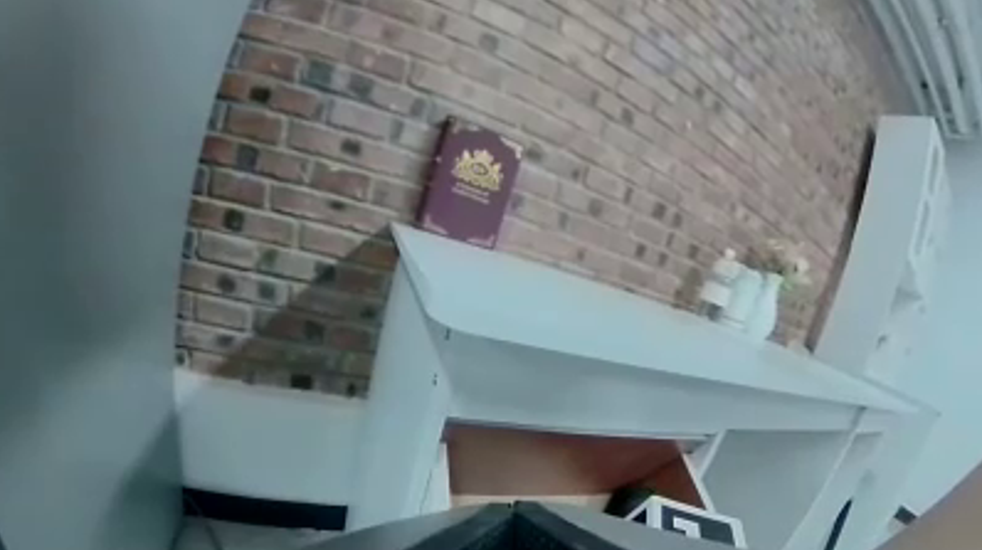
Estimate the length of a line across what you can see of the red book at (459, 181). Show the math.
Physical size ≈ 15.5 cm
Endpoints: (430, 172), (508, 196)
Apparent size = √((508 - 430)² + (196 - 172)²) = 82 px
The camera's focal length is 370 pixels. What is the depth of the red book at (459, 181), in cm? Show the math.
Distance = focal length × physical size / apparent size = 370 × 15.5 / 82 = 69.9 cm
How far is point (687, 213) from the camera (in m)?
0.97
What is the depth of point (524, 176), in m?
0.77
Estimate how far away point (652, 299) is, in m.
1.01
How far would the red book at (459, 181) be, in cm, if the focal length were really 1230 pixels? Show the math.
Distance = focal length × physical size / apparent size = 1230 × 15.5 / 82 = 232.5 cm
